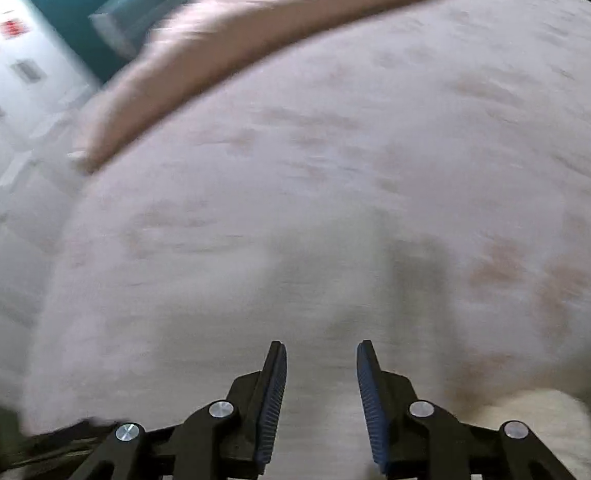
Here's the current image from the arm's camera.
Which is nearer to the camera, would you say: the spot at pixel (x=567, y=319) or the spot at pixel (x=174, y=340)? Reply in plain English.
Answer: For the spot at pixel (x=567, y=319) versus the spot at pixel (x=174, y=340), closer to the camera is the spot at pixel (x=567, y=319).
So how far is the spot at pixel (x=342, y=209) from the spot at pixel (x=529, y=366)? Reply in plain English.
Answer: The real-world distance between the spot at pixel (x=342, y=209) and the spot at pixel (x=529, y=366) is approximately 22.3 centimetres.
Tell me the distance from the camera to the spot at pixel (x=342, y=209). Reply in plain English.
Answer: In this image, the depth of the spot at pixel (x=342, y=209) is roughly 31.6 centimetres.
depth from camera for the spot at pixel (x=479, y=89)
Reply in plain English.
Answer: In this image, the depth of the spot at pixel (x=479, y=89) is roughly 32.6 centimetres.
